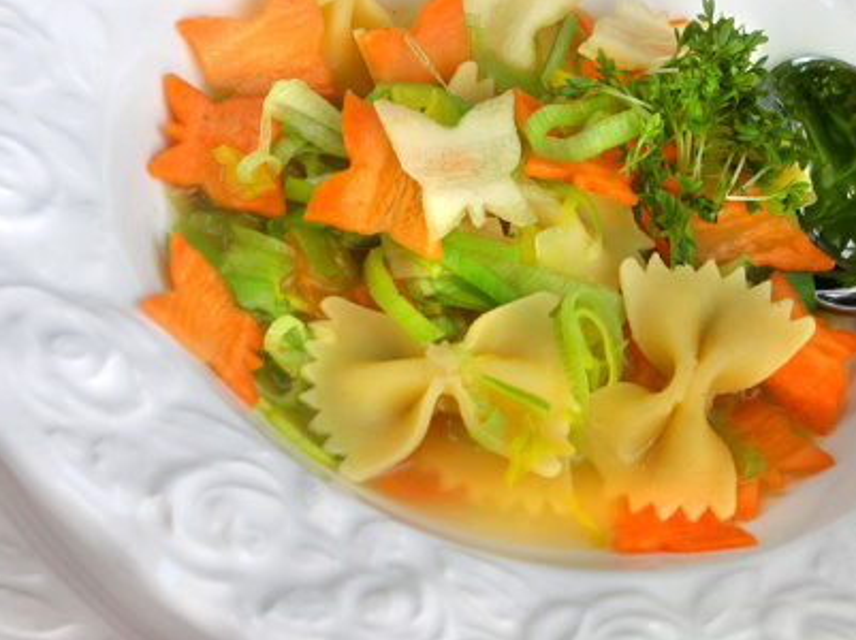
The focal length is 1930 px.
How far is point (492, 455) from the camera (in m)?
0.32
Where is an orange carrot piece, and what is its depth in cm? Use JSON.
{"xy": [208, 321], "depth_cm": 30.5}
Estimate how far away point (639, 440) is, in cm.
32.4
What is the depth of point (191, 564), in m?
0.26
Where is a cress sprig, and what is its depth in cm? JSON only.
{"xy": [703, 131], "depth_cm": 33.6}
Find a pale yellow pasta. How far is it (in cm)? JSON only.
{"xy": [421, 378], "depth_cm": 31.5}
